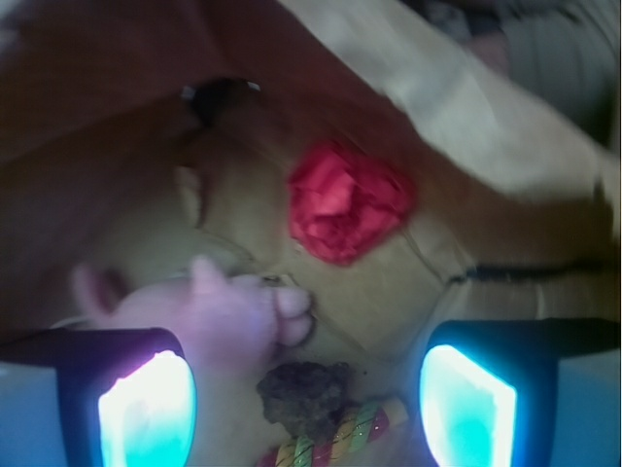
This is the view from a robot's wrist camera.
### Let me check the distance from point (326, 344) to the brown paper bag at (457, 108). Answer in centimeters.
~12.4 cm

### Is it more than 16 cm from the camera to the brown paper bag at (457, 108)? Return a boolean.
False

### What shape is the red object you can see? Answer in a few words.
A crumpled, roughly round ball

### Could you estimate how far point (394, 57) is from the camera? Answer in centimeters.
Somewhere near 6.9 cm.

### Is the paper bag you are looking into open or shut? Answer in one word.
Open

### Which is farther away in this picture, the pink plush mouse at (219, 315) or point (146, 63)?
The pink plush mouse at (219, 315) is the more distant one.

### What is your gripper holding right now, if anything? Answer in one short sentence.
My gripper isn't holding anything.

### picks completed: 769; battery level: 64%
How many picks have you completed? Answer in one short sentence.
I have completed 769 picks.

